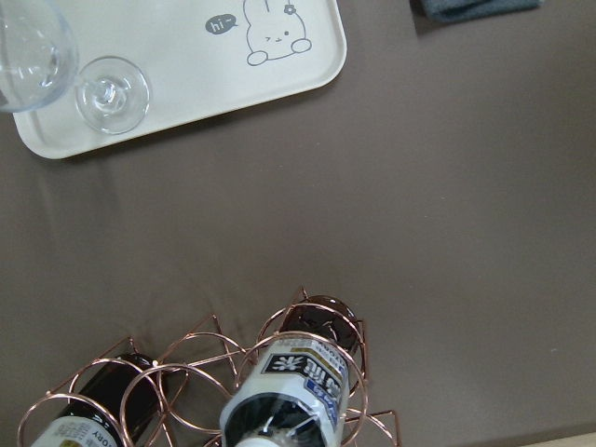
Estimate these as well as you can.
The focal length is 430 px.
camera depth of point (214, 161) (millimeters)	398
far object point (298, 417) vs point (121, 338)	point (121, 338)
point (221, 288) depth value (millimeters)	408
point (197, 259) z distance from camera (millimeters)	406
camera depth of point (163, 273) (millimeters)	408
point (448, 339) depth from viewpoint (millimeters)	407
